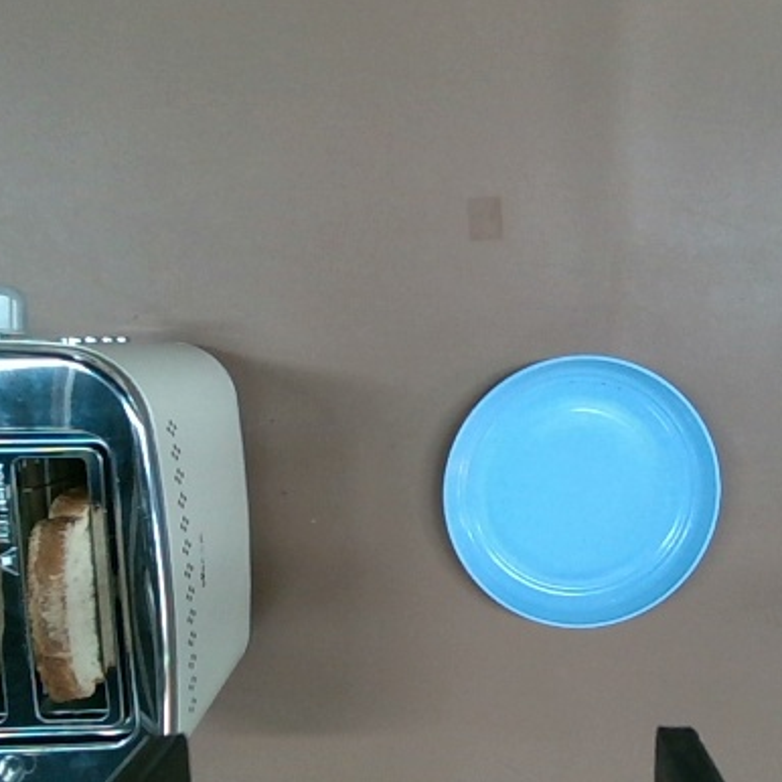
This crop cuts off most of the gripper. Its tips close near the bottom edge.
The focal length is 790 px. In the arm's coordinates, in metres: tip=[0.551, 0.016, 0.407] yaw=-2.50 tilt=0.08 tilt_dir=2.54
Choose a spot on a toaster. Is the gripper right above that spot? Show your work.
Toaster: pixel (19, 416)
Going straight down, the gripper lands at: (449, 442)
Offset right in the picture ≈ -0.207 m
Offset up in the picture ≈ 0.047 m
Picture right, in the arm's axes = (cos(yaw), sin(yaw)) = (cos(-2.50), sin(-2.50)) = (-0.801, -0.598)
Picture up, in the arm's axes = (-sin(yaw), cos(yaw)) = (0.598, -0.801)
Move = offset right * picture right + offset up * picture up = -0.207 * (-0.801, -0.598) + 0.047 * (0.598, -0.801) = (0.194, 0.086) m
New position = tip + move = (0.551, 0.016) + (0.194, 0.086) = (0.745, 0.102) m
Distance to move = sqrt(0.194^2 + 0.086^2) = 0.212 m
Lined up (within 0.02 m)? 0.212 >= 0.02, so no
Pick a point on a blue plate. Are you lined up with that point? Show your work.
Blue plate: pixel (582, 473)
Going straight down, the gripper lands at: (449, 442)
Offset right in the picture ≈ 0.096 m
Offset up in the picture ≈ -0.025 m
Picture right, in the arm's axes = (cos(yaw), sin(yaw)) = (cos(-2.50), sin(-2.50)) = (-0.801, -0.598)
Picture up, in the arm's axes = (-sin(yaw), cos(yaw)) = (0.598, -0.801)
Move = offset right * picture right + offset up * picture up = 0.096 * (-0.801, -0.598) + (-0.025) * (0.598, -0.801) = (-0.092, -0.037) m
New position = tip + move = (0.551, 0.016) + (-0.092, -0.037) = (0.459, -0.021) m
Distance to move = sqrt((-0.092)^2 + (-0.037)^2) = 0.099 m
Lined up (within 0.02 m)? 0.099 >= 0.02, so no
